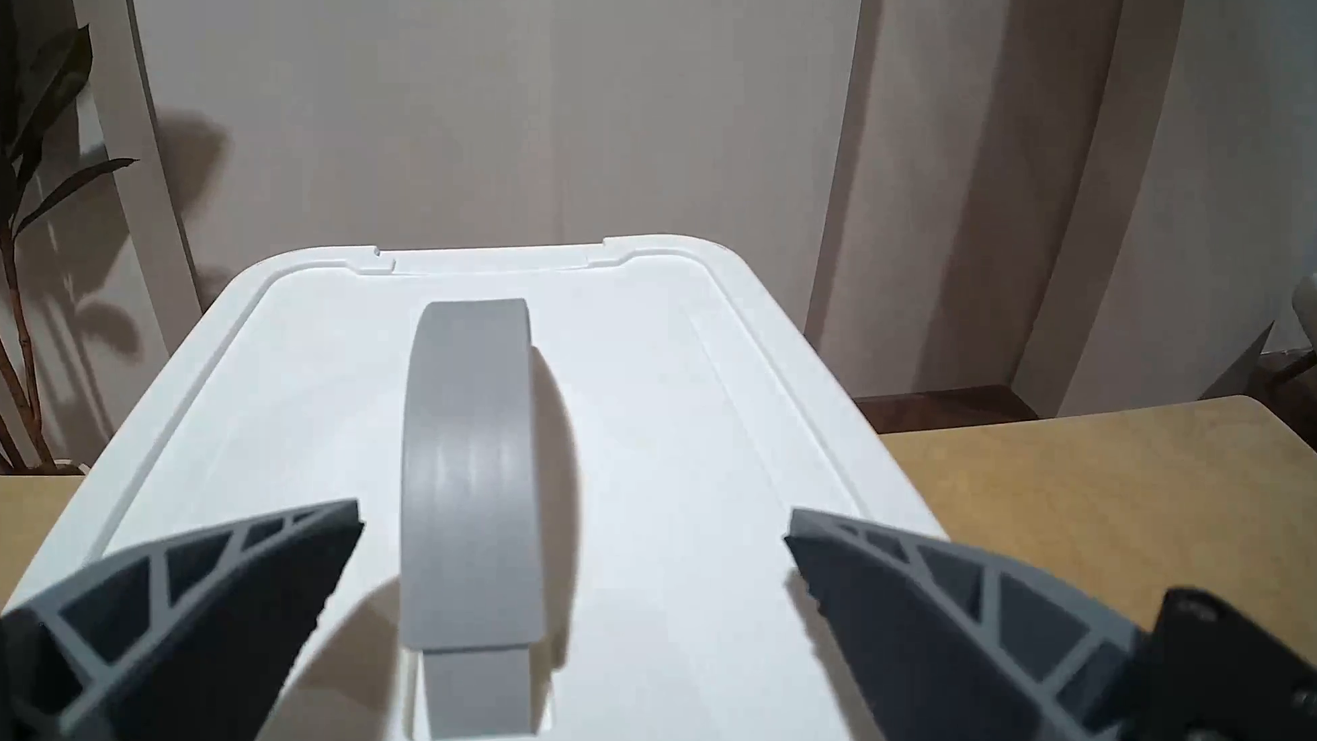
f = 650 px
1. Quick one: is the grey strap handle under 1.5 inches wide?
Yes.
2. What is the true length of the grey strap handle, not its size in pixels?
3.5 inches.
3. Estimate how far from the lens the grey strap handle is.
Close to 4.5 inches.
